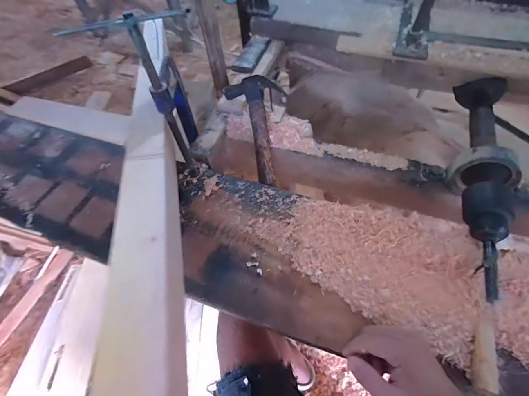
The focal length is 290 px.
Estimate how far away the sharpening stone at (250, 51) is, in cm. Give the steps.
Endpoints: (263, 37), (238, 72)
Actual span: about 10.3 cm
Apparent span = sqrt((263 - 238)^2 + (72 - 37)^2) = 43 px
Distance = focal length * actual span / apparent span = 290 * 10.3 / 43 = 69.5 cm
